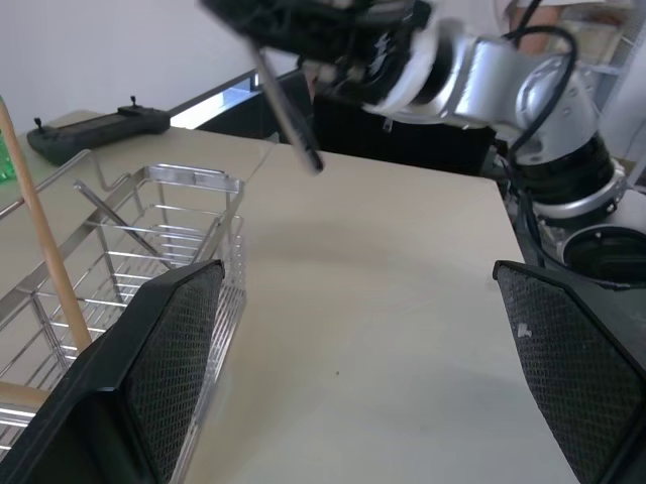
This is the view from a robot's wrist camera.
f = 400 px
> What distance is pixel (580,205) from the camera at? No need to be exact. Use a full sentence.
From the viewpoint of this photo, pixel (580,205) is 30 centimeters away.
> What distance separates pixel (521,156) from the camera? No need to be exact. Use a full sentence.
The camera is separated from pixel (521,156) by 29 centimeters.
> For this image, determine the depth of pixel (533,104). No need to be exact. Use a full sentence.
Pixel (533,104) lies at roughly 26 centimeters from the camera.
